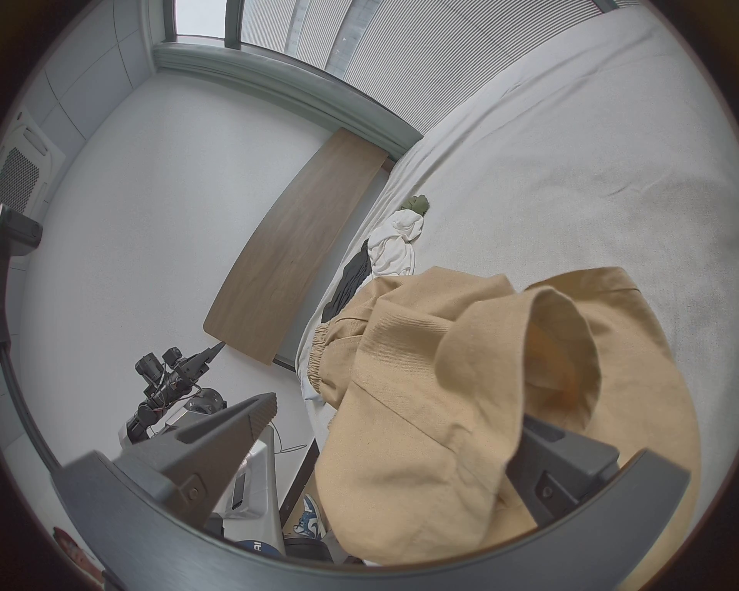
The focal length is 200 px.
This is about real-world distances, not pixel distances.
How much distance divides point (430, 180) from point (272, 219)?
809 mm

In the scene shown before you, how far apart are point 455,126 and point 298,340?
1183 millimetres

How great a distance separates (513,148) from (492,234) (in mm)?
189

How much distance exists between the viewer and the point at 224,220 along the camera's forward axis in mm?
896

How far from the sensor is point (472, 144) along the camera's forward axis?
37.1cm

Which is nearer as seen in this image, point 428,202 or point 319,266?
point 428,202

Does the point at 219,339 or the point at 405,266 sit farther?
the point at 219,339

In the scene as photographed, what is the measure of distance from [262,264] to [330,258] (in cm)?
36.6

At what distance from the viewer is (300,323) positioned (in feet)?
3.28

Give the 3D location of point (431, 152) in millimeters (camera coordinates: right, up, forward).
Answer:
(239, 550, 643)

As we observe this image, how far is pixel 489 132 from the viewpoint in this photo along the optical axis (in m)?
0.33

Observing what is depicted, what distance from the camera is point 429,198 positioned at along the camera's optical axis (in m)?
0.45

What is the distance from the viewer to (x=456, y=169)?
0.39 meters

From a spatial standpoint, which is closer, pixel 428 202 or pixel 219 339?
pixel 428 202

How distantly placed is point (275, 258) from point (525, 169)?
3.289 ft

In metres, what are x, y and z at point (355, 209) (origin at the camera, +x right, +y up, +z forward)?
(-0.084, 0.534, 1.166)

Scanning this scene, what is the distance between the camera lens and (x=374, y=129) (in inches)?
40.50

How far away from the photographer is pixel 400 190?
73.9 centimetres

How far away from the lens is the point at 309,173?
1015 millimetres

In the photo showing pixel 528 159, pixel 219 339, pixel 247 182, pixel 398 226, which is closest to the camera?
pixel 528 159

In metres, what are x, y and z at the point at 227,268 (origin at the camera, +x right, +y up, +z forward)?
(-0.738, 0.146, 0.901)

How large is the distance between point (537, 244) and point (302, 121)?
1629 mm

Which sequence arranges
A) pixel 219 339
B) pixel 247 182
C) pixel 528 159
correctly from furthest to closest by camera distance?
pixel 247 182 > pixel 219 339 > pixel 528 159
